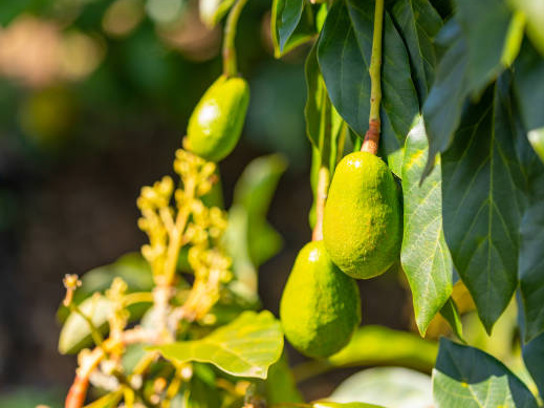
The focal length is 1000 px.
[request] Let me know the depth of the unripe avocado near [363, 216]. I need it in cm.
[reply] 57.4 cm
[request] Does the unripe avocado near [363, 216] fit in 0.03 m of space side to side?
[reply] nope
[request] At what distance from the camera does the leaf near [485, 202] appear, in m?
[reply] 0.579 m
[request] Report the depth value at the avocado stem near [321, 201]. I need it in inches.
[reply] 25.3 in
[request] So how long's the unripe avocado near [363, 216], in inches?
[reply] 2.9 in
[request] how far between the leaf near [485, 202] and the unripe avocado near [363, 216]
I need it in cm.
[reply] 7.2 cm
